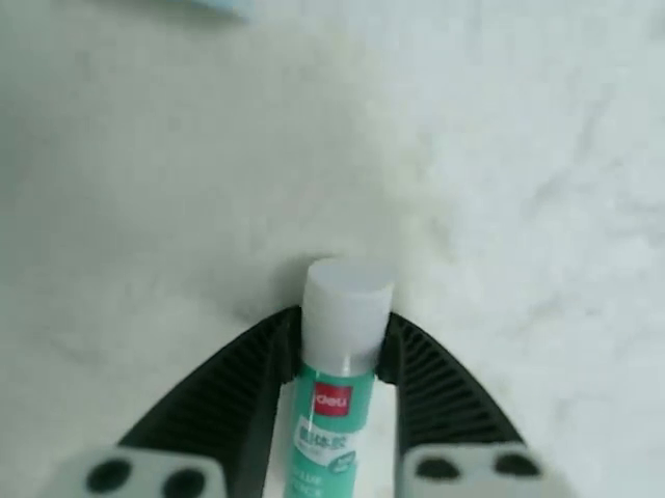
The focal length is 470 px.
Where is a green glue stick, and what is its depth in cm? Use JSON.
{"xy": [338, 312], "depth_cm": 11.0}
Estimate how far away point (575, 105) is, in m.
0.12
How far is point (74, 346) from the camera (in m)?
0.14
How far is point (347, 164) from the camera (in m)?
0.12
